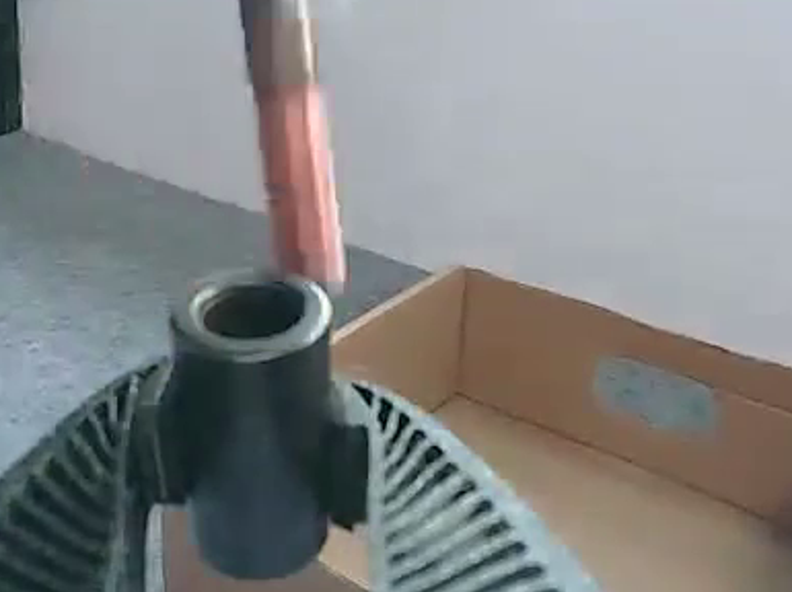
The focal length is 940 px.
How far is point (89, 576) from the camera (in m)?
0.087
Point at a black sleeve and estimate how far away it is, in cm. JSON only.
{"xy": [252, 424], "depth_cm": 10.6}
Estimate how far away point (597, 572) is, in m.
0.328
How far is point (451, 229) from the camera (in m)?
0.542
